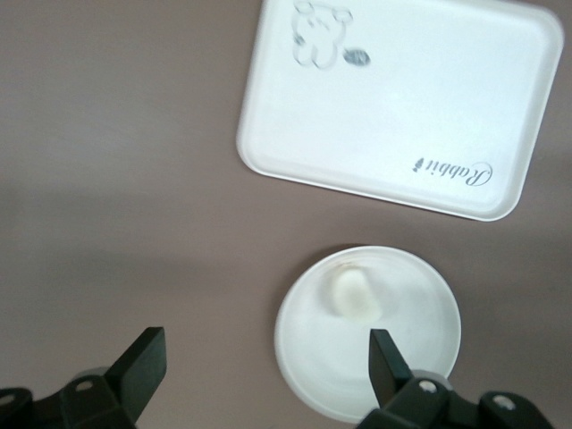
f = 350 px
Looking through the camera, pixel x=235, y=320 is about 39.2 centimeters away.
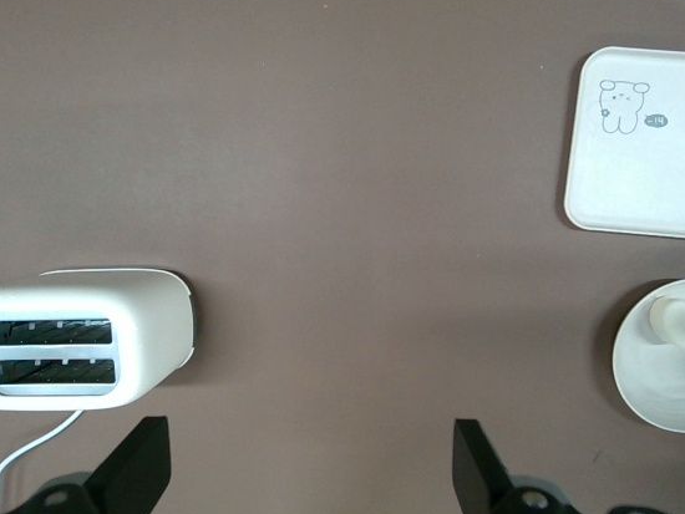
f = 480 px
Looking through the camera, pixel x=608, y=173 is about 60.4 centimeters away.
